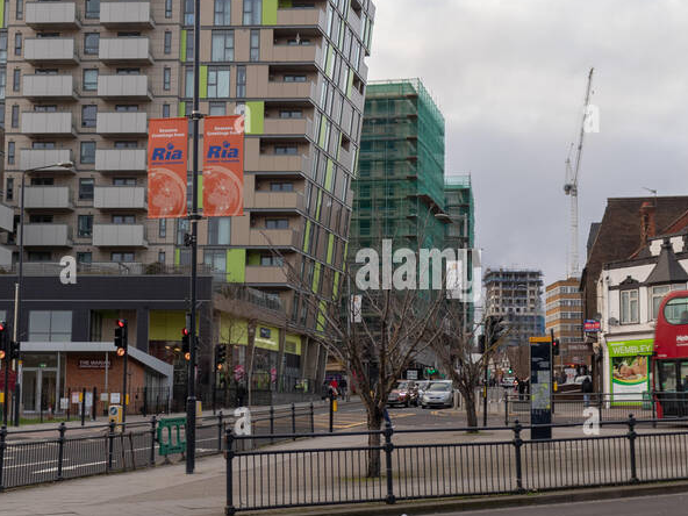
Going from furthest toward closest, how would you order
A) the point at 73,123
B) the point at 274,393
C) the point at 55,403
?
the point at 73,123, the point at 274,393, the point at 55,403

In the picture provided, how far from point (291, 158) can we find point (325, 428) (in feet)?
133

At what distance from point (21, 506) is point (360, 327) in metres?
10.2

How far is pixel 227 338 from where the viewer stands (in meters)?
59.2

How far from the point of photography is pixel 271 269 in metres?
70.5

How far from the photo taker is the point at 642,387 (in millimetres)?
50615

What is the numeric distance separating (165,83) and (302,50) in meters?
10.8

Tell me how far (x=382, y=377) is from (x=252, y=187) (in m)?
55.9

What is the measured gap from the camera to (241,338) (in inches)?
2422

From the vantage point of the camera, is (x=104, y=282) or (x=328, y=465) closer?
(x=328, y=465)

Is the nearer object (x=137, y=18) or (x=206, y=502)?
(x=206, y=502)

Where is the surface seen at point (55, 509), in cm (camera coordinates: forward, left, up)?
(1497, 436, -382)

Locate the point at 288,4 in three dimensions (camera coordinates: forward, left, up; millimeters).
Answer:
(75844, 4039, 19046)

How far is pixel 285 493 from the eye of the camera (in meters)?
13.9

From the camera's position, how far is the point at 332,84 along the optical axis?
78.6 meters

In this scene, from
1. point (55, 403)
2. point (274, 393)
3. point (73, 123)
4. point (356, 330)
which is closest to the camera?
point (356, 330)

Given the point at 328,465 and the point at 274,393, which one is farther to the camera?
the point at 274,393

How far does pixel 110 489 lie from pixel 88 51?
6431 cm

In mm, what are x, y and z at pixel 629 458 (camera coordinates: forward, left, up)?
(15485, -4652, -3266)

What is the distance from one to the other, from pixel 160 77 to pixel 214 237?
13395mm

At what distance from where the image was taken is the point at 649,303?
57.6 meters

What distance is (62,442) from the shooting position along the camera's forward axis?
62.6 ft

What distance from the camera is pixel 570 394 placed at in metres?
62.8
